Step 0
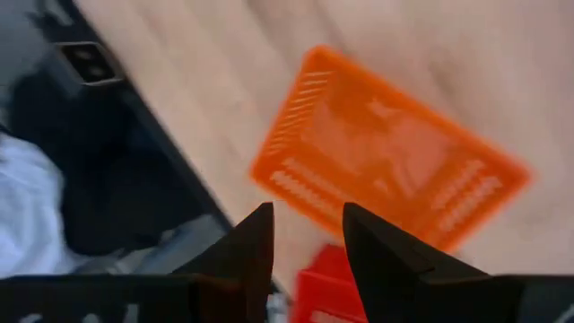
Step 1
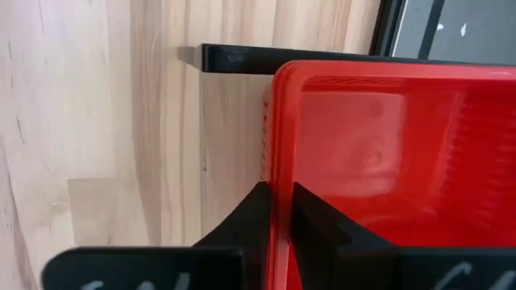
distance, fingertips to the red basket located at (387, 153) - 11.8 centimeters
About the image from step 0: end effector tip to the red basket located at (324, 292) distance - 17.7 centimeters
